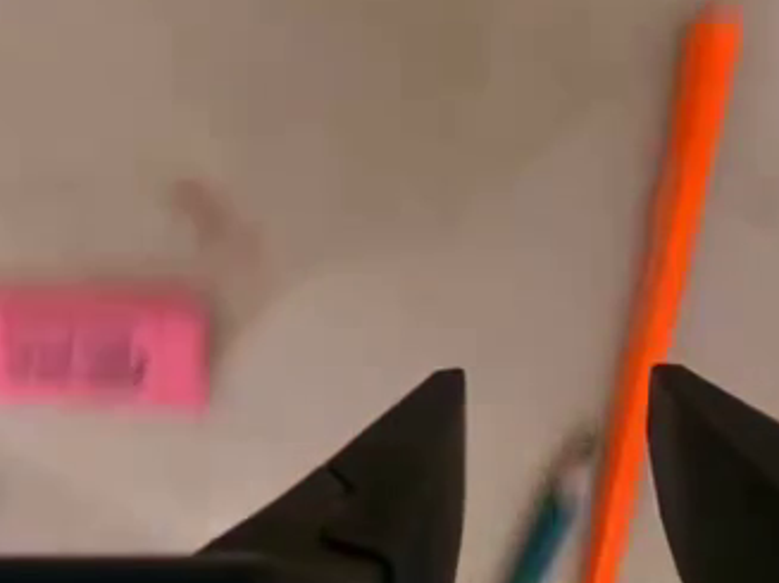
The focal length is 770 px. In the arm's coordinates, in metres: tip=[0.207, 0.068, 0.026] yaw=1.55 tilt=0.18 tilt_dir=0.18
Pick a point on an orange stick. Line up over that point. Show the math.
Orange stick: at (658, 320)
Where the gripper would land: (528, 251)
Offset right in the picture ~ 0.027 m
Offset up in the picture ~ -0.016 m
Picture right, in the arm's axes = (cos(yaw), sin(yaw)) = (cos(1.55), sin(1.55)) = (0.021, 1.000)
Picture up, in the arm's axes = (-sin(yaw), cos(yaw)) = (-1.000, 0.021)
Move = offset right * picture right + offset up * picture up = 0.027 * (0.021, 1.000) + (-0.016) * (-1.000, 0.021) = (0.017, 0.027) m
Target = tip + move = (0.207, 0.068) + (0.017, 0.027) = (0.224, 0.095) m
Distance to move = sqrt(0.017**2 + 0.027**2) = 0.032 m
Already lined up (within 0.02 m)? 0.032 >= 0.02, so no
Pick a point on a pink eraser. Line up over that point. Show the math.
Pink eraser: at (75, 343)
Where the gripper would land: (528, 251)
Offset right in the picture ~ -0.088 m
Offset up in the picture ~ -0.017 m
Picture right, in the arm's axes = (cos(yaw), sin(yaw)) = (cos(1.55), sin(1.55)) = (0.021, 1.000)
Picture up, in the arm's axes = (-sin(yaw), cos(yaw)) = (-1.000, 0.021)
Move = offset right * picture right + offset up * picture up = -0.088 * (0.021, 1.000) + (-0.017) * (-1.000, 0.021) = (0.015, -0.088) m
Target = tip + move = (0.207, 0.068) + (0.015, -0.088) = (0.222, -0.020) m
Distance to move = sqrt(0.015**2 + (-0.088)**2) = 0.089 m
Already lined up (within 0.02 m)? 0.089 >= 0.02, so no
